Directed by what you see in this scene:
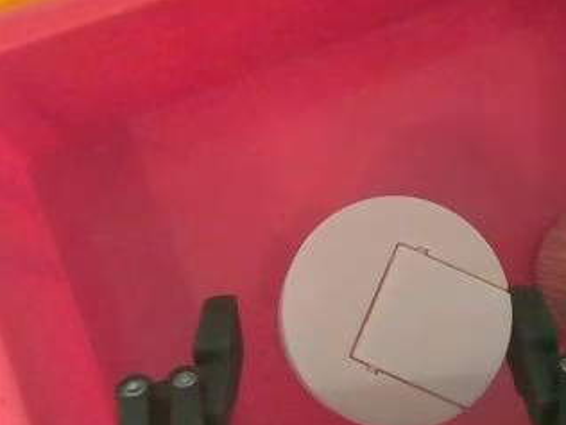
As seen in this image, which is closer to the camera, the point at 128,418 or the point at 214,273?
the point at 128,418

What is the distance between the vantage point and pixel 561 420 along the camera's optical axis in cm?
13.3

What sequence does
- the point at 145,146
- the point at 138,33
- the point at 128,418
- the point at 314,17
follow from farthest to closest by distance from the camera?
1. the point at 145,146
2. the point at 314,17
3. the point at 138,33
4. the point at 128,418

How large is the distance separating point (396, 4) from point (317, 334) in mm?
127

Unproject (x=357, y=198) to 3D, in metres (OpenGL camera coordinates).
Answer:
(0.025, 0.005, -0.232)

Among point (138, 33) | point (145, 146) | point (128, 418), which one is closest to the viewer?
point (128, 418)

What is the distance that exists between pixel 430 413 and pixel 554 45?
150 millimetres

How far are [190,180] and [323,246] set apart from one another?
9.5cm

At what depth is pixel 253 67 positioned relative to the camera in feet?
0.766

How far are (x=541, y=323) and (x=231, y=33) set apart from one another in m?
0.117

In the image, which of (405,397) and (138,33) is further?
(138,33)

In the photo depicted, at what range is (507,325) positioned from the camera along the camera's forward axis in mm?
155

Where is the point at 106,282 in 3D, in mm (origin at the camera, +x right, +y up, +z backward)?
(-55, -22, -229)

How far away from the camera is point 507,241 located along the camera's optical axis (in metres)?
0.229

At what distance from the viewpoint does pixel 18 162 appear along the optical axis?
227 millimetres

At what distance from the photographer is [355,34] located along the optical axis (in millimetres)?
238

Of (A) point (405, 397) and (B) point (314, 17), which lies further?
(B) point (314, 17)

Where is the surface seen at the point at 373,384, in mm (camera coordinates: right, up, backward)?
(19, -35, -144)

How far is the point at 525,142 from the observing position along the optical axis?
0.234 m

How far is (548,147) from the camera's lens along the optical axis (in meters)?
0.234

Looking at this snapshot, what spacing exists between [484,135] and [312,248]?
11.1 centimetres

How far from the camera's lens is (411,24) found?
24.1cm
